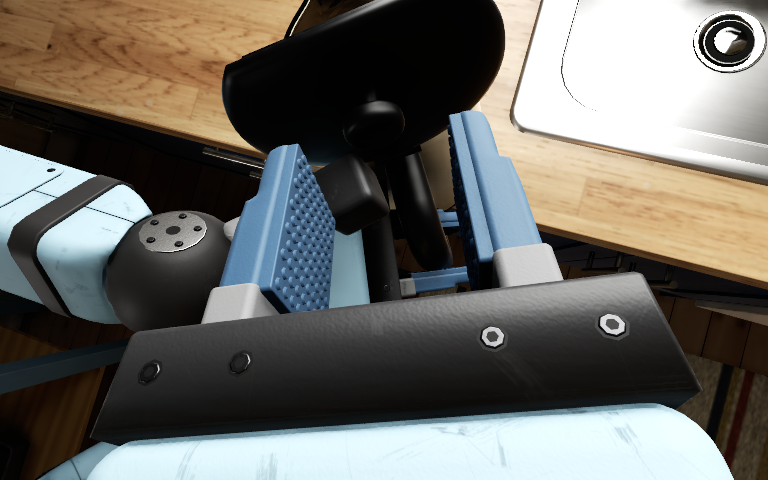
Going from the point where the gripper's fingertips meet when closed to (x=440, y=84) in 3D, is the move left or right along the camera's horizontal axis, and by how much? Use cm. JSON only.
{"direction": "right", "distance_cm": 2.3}

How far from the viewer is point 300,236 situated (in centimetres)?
10.9

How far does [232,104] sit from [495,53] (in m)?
0.10

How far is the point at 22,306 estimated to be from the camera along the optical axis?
57.63 inches

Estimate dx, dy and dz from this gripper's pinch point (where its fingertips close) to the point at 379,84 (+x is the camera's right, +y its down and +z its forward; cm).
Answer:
(-0.2, -3.8, 2.0)

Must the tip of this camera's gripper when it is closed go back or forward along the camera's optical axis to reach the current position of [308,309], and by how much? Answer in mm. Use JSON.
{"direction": "back", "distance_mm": 24}

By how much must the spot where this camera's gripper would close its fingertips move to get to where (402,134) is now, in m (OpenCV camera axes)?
(0.009, -0.030, 0.061)

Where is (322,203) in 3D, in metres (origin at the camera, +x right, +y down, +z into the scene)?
(-0.021, -0.013, 0.134)

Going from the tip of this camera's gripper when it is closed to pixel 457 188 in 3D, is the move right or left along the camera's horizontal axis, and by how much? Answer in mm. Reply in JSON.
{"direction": "right", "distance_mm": 20}

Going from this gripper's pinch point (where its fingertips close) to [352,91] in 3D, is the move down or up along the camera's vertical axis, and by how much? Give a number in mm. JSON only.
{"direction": "up", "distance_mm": 35}

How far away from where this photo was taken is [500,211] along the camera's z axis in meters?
0.09

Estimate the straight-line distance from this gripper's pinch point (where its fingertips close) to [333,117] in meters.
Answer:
0.05

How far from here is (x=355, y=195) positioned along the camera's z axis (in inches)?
5.90

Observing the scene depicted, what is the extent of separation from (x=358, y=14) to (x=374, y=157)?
0.296ft

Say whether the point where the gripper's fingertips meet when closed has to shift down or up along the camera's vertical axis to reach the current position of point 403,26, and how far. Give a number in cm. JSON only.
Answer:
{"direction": "up", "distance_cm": 4.9}

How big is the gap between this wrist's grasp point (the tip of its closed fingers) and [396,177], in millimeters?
108

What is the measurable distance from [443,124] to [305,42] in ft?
0.29

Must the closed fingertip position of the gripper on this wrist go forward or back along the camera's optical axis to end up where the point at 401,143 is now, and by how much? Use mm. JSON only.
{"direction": "forward", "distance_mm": 72}

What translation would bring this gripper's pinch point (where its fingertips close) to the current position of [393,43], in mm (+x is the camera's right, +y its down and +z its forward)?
(3, -46, 4)

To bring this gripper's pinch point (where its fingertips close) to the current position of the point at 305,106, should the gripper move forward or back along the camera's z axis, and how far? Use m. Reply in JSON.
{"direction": "forward", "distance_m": 0.022}
